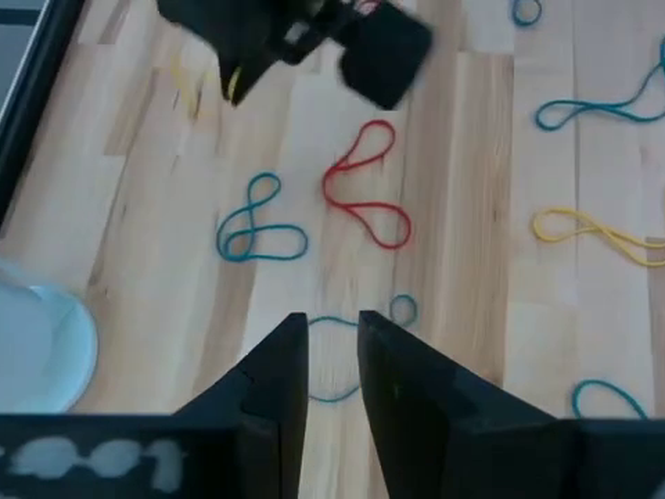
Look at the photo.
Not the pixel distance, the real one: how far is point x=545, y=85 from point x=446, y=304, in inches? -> 8 inches
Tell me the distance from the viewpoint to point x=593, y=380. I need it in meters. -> 0.29 meters
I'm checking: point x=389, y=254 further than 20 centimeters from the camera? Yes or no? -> Yes
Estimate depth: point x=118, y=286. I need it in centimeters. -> 33 centimeters
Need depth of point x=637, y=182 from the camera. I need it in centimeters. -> 33 centimeters
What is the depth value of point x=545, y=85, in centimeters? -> 36 centimeters
